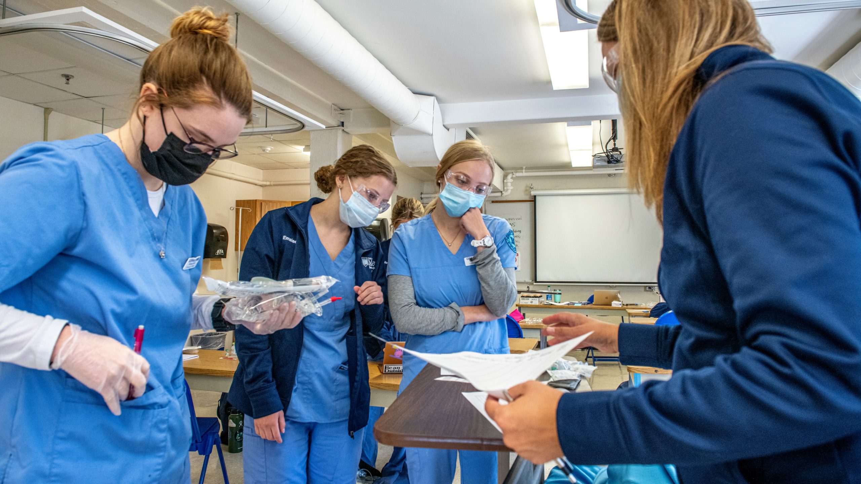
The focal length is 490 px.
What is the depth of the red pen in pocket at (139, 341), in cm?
93.0
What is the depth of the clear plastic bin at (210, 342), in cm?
368.9
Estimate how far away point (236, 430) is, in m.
3.789
